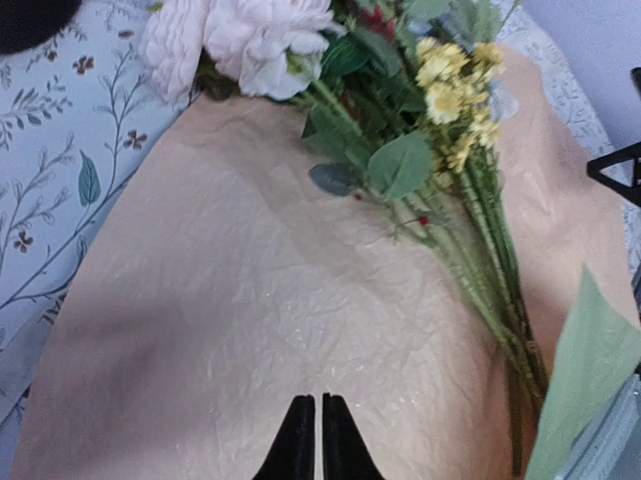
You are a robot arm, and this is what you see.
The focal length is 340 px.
- The gripper tips — how far from the cloth at (234, 290)? Reply in plain English.
- The fingertips are 88 mm from the cloth at (234, 290).
- What two moves in the plane at right angles to the fingers would put the TCP in line with the green leaf at (402, 164)? Reply in plain English.
- Shift it 40 mm right and 49 mm up.
- Along the approach direction, how far is the green leaf at (402, 164) past the fingertips? Reply in plain English.
- I'd say 97 mm.
